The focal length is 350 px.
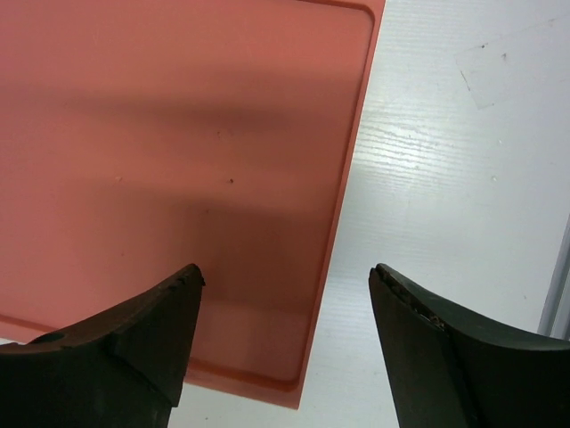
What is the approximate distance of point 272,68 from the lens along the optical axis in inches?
5.37

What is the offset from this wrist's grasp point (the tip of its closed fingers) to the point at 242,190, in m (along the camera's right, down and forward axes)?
(-0.018, -0.034, -0.001)

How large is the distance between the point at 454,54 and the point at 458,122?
0.05 metres

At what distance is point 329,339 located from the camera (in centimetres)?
31.0

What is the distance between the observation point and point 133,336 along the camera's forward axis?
82mm

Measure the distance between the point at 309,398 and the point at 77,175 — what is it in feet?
0.91

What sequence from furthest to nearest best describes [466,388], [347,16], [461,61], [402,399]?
[461,61] > [347,16] > [402,399] > [466,388]

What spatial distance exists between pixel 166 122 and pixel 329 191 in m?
0.07

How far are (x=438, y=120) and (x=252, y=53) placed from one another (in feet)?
0.60

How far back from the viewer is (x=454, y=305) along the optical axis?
0.10 meters

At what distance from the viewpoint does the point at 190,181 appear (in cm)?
14.9

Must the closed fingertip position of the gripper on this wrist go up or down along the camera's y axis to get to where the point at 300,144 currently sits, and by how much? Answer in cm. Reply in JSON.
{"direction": "up", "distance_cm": 5.2}

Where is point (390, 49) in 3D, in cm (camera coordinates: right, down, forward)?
(7.5, -12.4, 25.9)

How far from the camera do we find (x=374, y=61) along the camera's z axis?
0.859 ft

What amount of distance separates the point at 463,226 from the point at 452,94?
103 mm

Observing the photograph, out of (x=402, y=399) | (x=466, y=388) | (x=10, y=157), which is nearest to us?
(x=466, y=388)

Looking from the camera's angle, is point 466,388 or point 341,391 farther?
point 341,391

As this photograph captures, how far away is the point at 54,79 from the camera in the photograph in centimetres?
14.6

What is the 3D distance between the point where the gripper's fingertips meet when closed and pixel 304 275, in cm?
0.9

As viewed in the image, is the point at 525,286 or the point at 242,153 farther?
the point at 525,286

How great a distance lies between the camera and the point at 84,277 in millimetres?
165

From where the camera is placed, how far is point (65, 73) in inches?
5.72

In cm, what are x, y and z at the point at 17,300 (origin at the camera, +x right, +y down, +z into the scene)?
(-13.5, 4.2, 17.2)

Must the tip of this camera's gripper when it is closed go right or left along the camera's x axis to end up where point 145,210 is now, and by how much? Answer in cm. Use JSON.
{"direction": "left", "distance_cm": 6.2}

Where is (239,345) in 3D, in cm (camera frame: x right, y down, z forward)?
(-2.3, 6.0, 16.1)

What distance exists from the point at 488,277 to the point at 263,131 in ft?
0.79

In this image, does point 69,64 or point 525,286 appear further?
point 525,286
